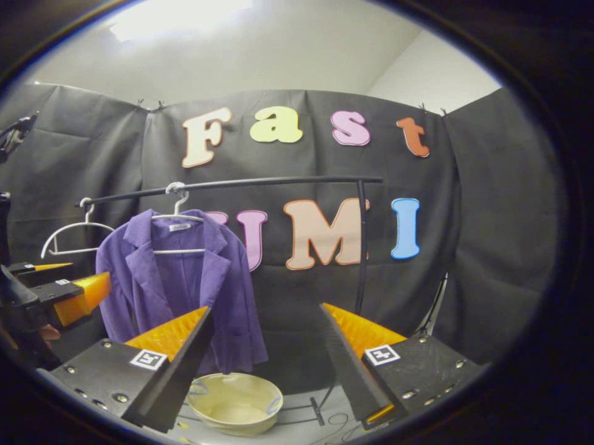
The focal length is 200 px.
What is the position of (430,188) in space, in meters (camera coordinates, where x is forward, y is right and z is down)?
(0.827, 0.688, -0.197)

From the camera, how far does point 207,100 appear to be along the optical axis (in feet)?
2.68

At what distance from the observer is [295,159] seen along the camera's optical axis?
80.6 cm

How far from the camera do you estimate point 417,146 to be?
83.3 cm

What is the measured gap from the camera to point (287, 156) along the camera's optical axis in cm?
80.9

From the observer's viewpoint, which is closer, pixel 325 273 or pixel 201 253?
pixel 201 253

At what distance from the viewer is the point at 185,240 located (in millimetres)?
448

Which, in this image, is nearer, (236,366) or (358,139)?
(236,366)

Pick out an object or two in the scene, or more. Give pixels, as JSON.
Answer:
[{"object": "cream hamper", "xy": [234, 403]}]

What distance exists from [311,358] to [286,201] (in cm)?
87.1

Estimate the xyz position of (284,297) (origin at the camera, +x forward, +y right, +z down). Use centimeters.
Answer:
(78.2, -4.2, 35.9)

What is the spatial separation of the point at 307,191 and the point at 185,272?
557mm

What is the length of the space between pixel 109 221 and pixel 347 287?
1131 mm

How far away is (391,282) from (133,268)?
0.96 m

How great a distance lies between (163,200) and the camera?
2.468 feet

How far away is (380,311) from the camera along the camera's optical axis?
0.80 m

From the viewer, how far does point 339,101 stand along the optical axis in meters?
0.83
